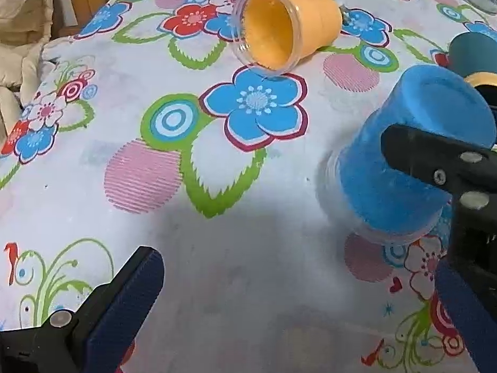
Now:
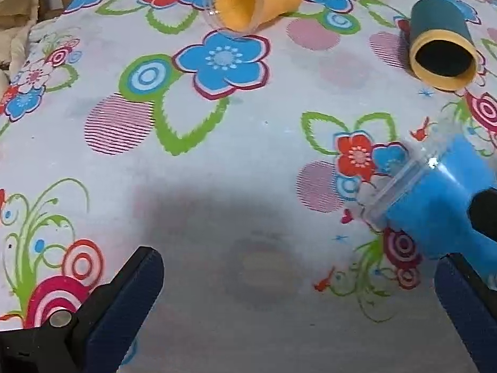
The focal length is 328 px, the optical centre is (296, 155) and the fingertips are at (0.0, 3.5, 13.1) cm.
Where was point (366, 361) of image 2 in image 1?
out of view
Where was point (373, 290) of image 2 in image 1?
[420, 361]
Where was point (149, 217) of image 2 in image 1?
[181, 288]
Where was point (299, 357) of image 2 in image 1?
out of view
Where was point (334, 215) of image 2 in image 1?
[382, 284]
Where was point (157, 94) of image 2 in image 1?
[185, 143]
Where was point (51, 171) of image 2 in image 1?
[68, 228]
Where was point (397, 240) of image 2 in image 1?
[445, 307]
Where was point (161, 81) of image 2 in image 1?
[188, 127]
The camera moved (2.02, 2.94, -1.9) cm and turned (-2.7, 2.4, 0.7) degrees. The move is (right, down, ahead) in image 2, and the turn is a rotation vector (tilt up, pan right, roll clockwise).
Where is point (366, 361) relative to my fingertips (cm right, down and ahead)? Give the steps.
In image 1: out of view, so can't triangulate
Depth by eye ≈ 15.3 cm
Right of the camera ≈ 3.9 cm
Down from the camera ≈ 11.4 cm
From the fingertips = (right, down, depth) − fingertips = (3.9, 11.4, 15.3) − (0.0, 3.5, 13.1) = (3.9, 7.9, 2.2) cm
Between the fingers? no
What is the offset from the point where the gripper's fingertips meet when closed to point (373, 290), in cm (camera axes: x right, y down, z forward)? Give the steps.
In image 1: (420, 361)
Lens distortion: too large to triangulate
Depth by eye ≈ 17.7 cm
Right of the camera ≈ 4.5 cm
Down from the camera ≈ 7.9 cm
From the fingertips = (right, down, depth) − fingertips = (4.5, 7.9, 17.7) − (0.0, 3.5, 13.1) = (4.5, 4.4, 4.6) cm
Between the fingers? no
